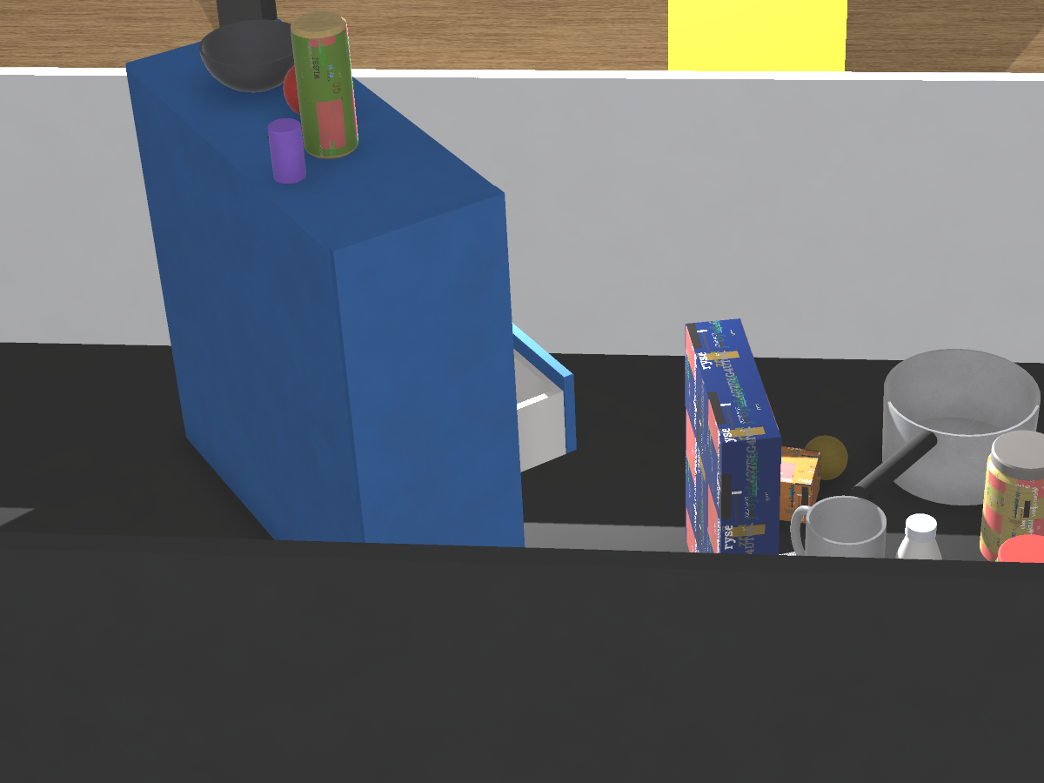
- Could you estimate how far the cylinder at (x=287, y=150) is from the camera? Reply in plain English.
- It's roughly 204 cm from the lens.
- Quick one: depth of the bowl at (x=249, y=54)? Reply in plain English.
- It's roughly 227 cm from the lens.
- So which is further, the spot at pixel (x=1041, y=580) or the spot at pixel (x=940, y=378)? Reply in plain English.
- The spot at pixel (x=940, y=378) sits farther back.
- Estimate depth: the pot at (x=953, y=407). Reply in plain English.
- About 251 cm.
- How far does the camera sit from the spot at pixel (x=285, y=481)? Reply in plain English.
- About 229 cm from the camera.
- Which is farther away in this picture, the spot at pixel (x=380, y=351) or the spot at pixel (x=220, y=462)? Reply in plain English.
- That's the spot at pixel (x=220, y=462).
